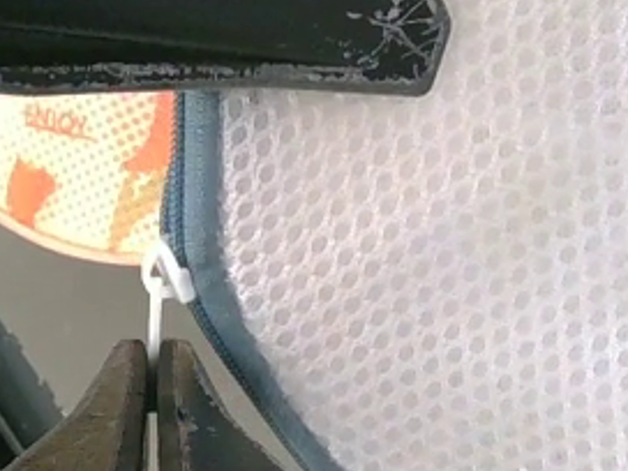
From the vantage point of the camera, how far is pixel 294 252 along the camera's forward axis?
5.62 inches

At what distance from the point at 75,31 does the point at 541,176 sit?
0.075 meters

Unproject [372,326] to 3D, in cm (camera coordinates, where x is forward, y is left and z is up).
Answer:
(14.8, -0.9, -1.5)

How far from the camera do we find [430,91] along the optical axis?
141 mm

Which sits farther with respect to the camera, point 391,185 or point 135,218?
point 135,218

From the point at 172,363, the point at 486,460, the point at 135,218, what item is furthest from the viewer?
the point at 135,218

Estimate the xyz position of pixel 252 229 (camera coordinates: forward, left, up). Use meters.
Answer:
(0.140, 0.010, 0.001)

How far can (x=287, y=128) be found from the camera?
13.9 centimetres

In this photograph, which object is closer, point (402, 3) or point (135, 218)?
point (402, 3)

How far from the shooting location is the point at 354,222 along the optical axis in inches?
5.64

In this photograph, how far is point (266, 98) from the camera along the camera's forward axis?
137 millimetres

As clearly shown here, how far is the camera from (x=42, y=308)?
305 mm

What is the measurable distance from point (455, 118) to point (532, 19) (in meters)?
0.018

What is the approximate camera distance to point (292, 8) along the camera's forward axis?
12.6cm

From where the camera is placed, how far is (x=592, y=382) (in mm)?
151

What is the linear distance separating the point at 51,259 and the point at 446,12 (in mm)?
199

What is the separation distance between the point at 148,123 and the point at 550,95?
122 millimetres

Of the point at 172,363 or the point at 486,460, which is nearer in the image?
the point at 172,363

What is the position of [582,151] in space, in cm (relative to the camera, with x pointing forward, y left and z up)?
(14.5, -4.0, 1.3)

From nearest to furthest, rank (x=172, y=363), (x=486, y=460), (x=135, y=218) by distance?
(x=172, y=363), (x=486, y=460), (x=135, y=218)

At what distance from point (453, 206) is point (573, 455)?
4.6 cm

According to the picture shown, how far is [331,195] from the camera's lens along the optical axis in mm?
142

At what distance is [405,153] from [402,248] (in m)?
0.015
